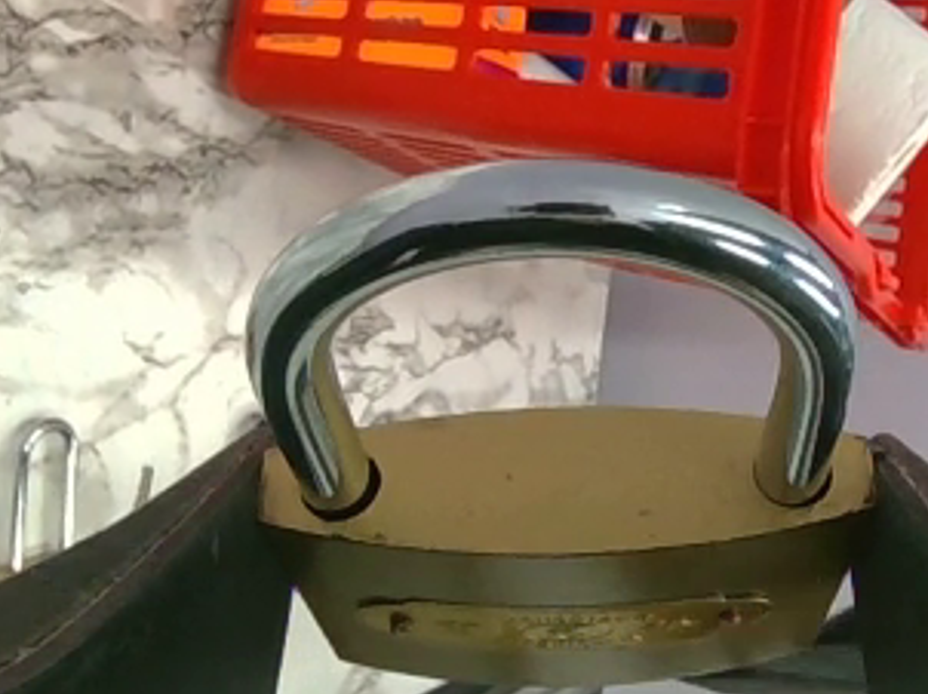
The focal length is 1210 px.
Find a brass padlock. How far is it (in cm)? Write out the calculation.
Position in the image: (591, 545)
Endpoints: (281, 448), (847, 397)
Size in the image = √((847 - 281)² + (448 - 397)²) = 568 px
True size ≈ 5.5 cm
Depth = focal length × true size / size in the image = 1210 × 5.5 / 568 = 11.7 cm
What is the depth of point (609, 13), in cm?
38.3
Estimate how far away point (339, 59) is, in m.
0.428
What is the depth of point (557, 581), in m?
0.122
